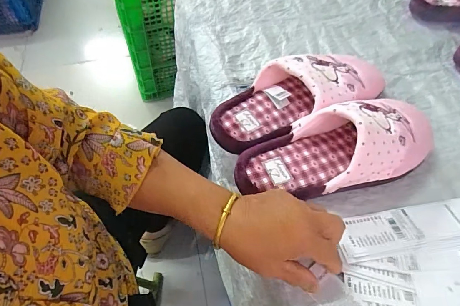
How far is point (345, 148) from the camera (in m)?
0.35
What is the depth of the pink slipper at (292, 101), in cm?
43.7
